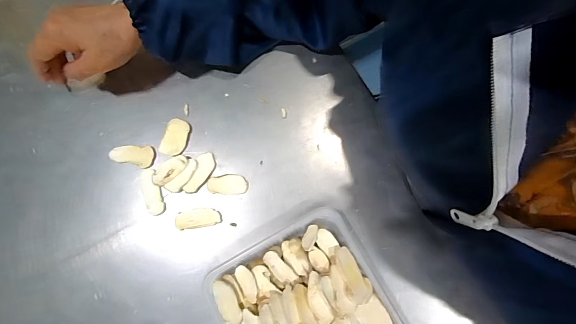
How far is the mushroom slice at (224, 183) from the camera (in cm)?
33.0
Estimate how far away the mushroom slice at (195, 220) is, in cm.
32.4
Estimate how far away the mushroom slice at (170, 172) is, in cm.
33.0
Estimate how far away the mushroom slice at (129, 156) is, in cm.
33.7
